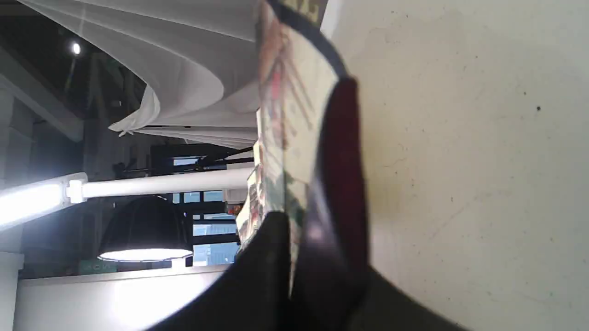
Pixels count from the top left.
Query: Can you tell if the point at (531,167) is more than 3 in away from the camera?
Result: Yes
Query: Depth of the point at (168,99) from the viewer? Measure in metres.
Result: 2.522 m
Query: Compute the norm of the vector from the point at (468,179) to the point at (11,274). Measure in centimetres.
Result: 547.2 cm
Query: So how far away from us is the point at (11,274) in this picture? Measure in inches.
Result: 174.5 in
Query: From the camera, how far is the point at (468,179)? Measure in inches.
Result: 6.7 in
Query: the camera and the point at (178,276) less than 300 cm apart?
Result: No
